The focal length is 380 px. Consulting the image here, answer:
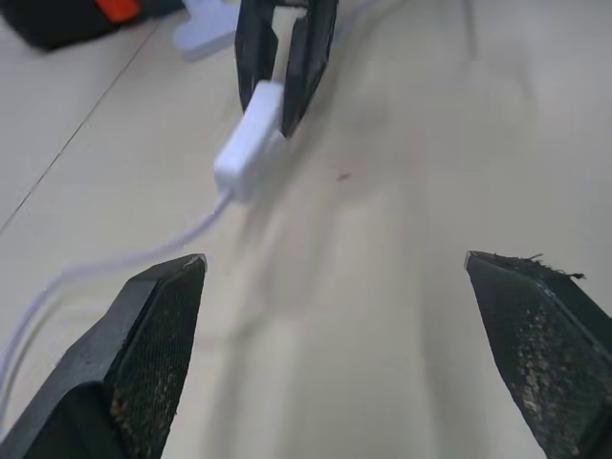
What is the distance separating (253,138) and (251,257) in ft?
0.202

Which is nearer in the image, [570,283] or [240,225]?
[570,283]

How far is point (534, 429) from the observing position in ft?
0.244

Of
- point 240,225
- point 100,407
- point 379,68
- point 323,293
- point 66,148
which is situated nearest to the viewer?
point 100,407

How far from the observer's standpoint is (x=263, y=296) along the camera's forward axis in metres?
0.183

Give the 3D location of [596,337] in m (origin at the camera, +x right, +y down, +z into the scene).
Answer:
(0.046, 0.017, 0.059)

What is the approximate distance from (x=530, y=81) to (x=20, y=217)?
0.344 meters

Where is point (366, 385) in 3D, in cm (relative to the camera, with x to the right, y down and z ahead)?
(2.4, 6.2, 15.0)

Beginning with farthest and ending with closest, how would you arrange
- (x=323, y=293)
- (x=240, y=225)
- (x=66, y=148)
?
(x=66, y=148)
(x=240, y=225)
(x=323, y=293)

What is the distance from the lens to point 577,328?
0.062 meters

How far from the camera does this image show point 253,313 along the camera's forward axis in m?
0.179

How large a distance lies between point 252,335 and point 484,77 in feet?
0.656

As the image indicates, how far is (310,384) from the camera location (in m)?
0.156

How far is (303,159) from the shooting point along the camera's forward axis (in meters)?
0.223

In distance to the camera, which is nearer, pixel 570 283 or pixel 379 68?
pixel 570 283

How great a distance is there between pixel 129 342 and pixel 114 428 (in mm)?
13

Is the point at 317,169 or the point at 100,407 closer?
the point at 100,407

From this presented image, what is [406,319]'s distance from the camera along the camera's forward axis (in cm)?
16.0

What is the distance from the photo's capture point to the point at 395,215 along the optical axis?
0.189 meters

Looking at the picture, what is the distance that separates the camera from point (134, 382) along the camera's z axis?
0.063 metres

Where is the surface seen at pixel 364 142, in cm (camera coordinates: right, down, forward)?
(3.4, -5.2, 22.0)

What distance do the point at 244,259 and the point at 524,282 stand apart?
0.143 metres

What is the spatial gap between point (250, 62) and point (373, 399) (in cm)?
16.1
